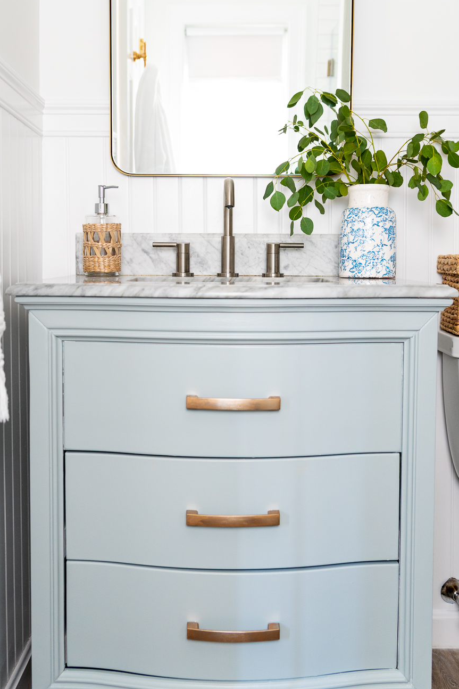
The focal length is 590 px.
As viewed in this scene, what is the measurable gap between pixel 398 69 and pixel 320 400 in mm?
951

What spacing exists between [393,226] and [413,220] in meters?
0.24

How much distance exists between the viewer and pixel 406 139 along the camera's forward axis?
150cm

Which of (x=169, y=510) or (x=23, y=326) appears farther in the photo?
(x=23, y=326)

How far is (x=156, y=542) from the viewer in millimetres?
1062

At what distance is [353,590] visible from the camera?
110cm

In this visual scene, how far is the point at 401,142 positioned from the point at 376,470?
2.84 feet

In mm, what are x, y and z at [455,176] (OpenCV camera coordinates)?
(582, -435, 1532)

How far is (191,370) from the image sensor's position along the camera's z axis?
1029 millimetres

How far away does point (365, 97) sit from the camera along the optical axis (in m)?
1.49

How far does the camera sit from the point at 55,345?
3.41ft

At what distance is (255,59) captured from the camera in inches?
56.9

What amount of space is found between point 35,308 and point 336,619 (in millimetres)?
775

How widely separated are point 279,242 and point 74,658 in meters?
1.00

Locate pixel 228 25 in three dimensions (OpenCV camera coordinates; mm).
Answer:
(-2, -798, 1434)

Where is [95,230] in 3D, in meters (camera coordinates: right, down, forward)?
(-0.30, -0.26, 1.30)

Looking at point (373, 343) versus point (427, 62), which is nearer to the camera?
point (373, 343)

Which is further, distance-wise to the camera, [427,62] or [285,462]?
[427,62]

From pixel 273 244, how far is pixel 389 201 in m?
0.34

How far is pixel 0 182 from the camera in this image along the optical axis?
116cm

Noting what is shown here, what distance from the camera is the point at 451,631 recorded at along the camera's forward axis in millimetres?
1616
